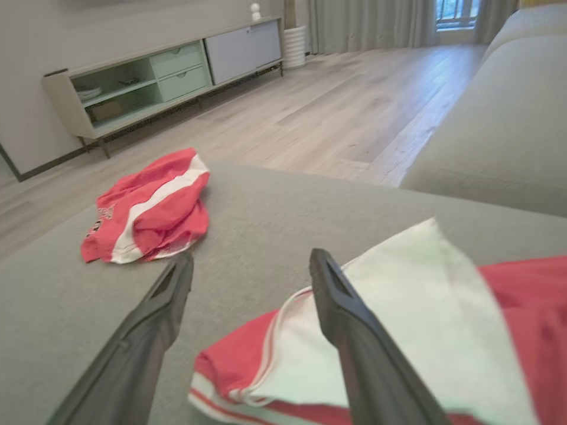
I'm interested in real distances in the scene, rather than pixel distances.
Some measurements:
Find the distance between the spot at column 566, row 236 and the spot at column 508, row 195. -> 7.7 in
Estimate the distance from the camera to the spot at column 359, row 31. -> 133.3 in
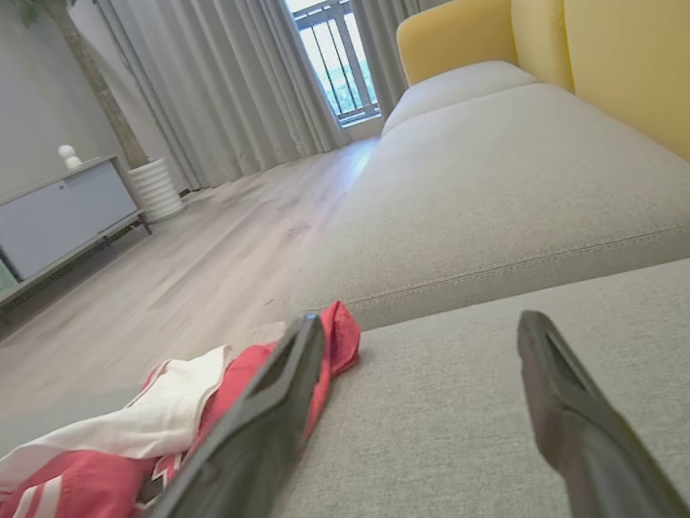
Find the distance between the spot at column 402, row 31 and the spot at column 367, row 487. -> 106.7 in
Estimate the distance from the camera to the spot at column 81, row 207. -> 104.2 in
